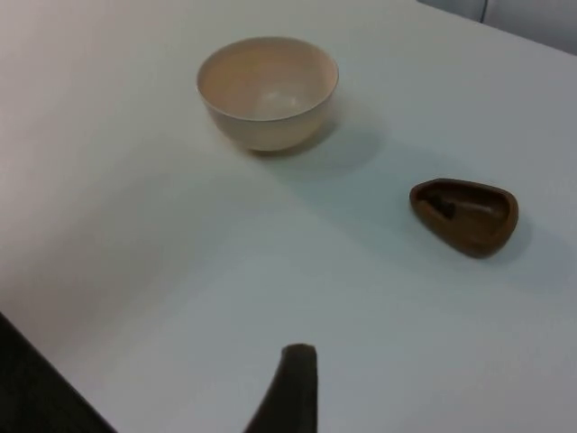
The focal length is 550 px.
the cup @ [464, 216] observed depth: 50.9 cm.
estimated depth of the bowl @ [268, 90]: 63.0 cm.
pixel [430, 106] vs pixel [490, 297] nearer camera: Pixel [490, 297].
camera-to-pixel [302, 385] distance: 9.6 cm.
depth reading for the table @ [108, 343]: 43.9 cm.
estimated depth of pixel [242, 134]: 53.8 cm.
